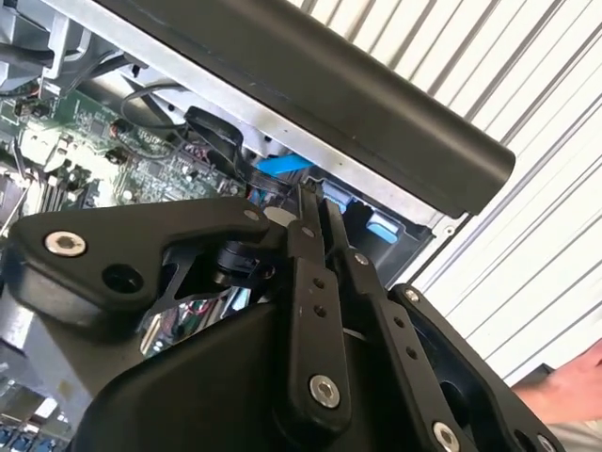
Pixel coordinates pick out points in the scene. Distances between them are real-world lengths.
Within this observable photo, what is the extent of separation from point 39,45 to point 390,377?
0.29 metres

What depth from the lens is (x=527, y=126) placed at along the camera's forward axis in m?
0.31

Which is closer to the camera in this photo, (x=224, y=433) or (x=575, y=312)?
(x=224, y=433)

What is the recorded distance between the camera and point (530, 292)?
1.234 ft

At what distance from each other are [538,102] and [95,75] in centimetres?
32.0

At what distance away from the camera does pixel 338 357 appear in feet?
0.24

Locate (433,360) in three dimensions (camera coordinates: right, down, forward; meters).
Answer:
(0.038, 0.039, 0.106)

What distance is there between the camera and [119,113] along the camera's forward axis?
1.085 ft

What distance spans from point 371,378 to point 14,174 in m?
0.41

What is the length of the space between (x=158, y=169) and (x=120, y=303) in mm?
300

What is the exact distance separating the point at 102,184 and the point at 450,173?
1.045 ft

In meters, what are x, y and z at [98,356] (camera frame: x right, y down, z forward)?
(-0.036, 0.023, 0.065)

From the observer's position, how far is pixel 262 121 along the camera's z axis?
16.4 centimetres

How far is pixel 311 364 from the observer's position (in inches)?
2.73

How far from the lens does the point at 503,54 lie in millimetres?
284

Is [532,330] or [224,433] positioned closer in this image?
[224,433]

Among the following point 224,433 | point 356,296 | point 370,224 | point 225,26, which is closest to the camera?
point 224,433

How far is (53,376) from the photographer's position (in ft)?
0.21

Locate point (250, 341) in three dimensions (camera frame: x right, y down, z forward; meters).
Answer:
(-0.010, 0.025, 0.078)

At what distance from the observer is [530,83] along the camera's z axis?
0.955 feet

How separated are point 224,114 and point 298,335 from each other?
147 millimetres

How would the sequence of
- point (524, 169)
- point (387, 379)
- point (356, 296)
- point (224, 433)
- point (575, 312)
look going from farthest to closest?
point (575, 312) > point (524, 169) > point (356, 296) > point (387, 379) > point (224, 433)

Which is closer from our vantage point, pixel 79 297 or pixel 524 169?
pixel 79 297
